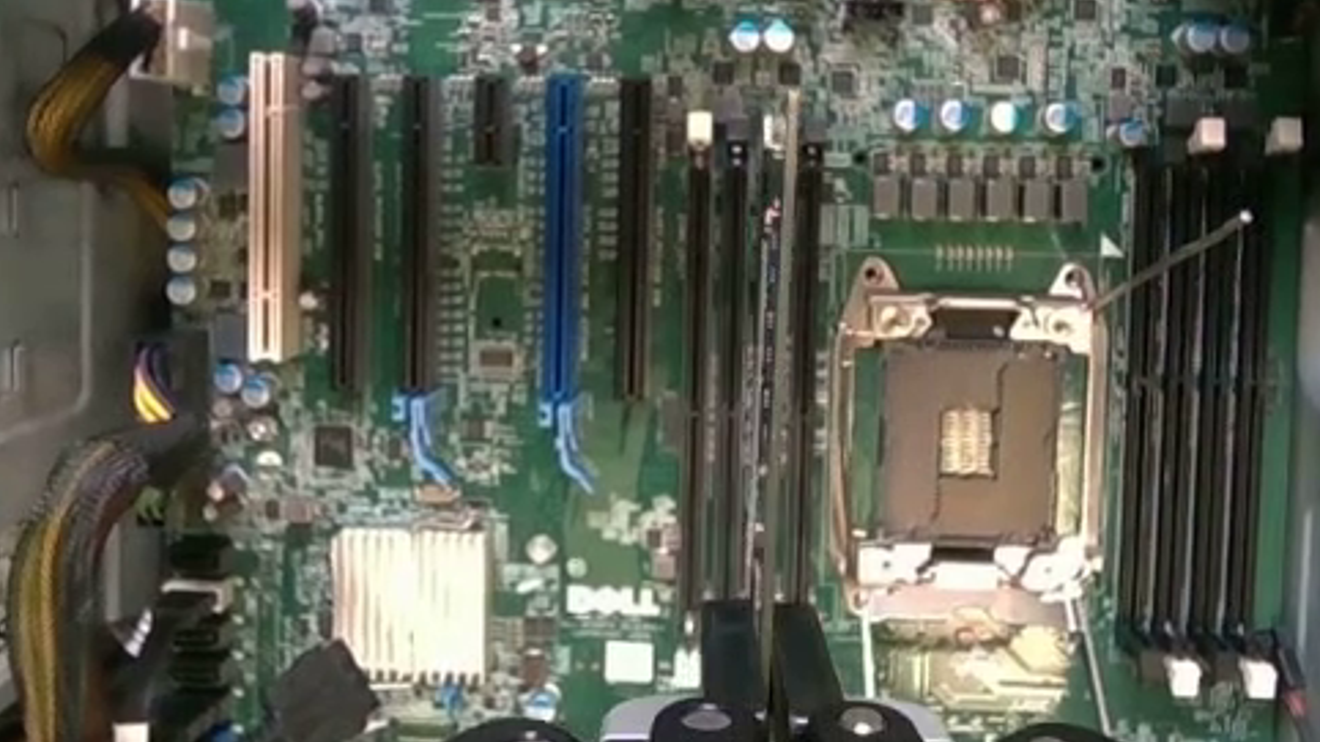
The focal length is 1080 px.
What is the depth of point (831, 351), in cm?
30.7
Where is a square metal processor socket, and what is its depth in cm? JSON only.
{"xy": [965, 436], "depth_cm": 30.7}
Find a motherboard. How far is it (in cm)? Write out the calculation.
Location: (623, 12)
Endpoints: (212, 358), (1293, 318)
Size in the image = sqrt((1293 - 212)**2 + (358 - 318)**2) = 1082 px
Physical size ~ 31.0 cm
Distance from the camera = focal length * physical size / size in the image = 1080 * 31.0 / 1082 = 30.9 cm
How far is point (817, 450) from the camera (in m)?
0.308
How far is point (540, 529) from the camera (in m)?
0.314
